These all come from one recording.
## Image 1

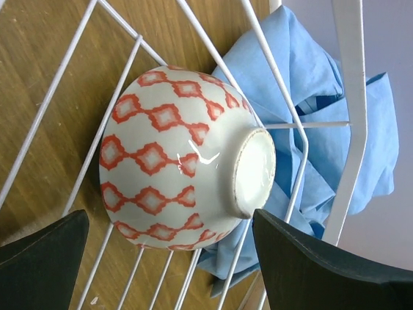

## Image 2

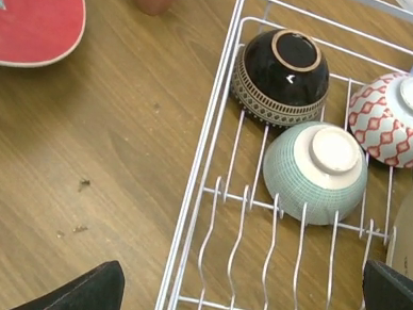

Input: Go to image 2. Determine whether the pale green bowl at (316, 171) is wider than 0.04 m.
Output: Yes.
